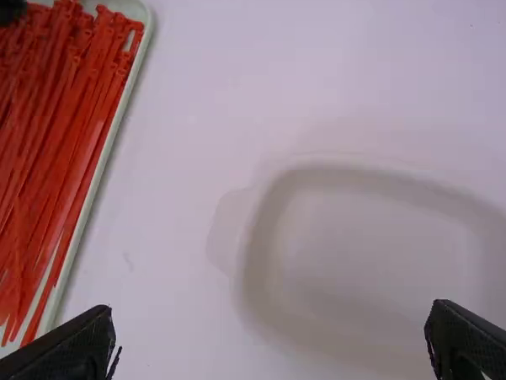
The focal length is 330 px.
the white dish seen at (379, 256) lateral offset from the gripper axis - 83mm right.
the white dish seen at (379, 256) approach depth from the jaw tips - 142mm.
